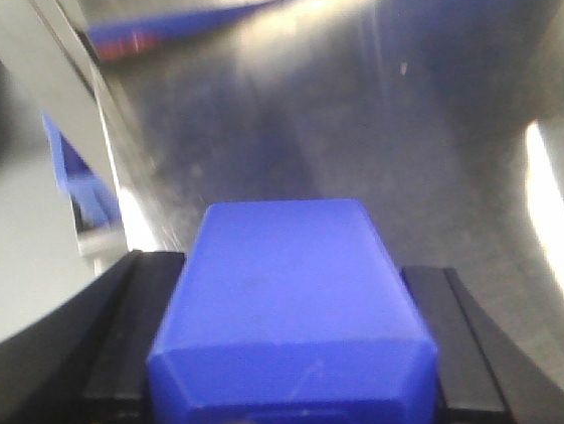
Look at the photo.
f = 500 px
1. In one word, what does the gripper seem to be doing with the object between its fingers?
Holding
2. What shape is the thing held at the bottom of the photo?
It is a rectangular block.
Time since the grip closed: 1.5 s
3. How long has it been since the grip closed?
It has been 1.5 s since the grip closed.
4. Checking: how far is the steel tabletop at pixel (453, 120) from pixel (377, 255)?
33.9 cm
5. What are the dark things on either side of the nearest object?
gripper fingers
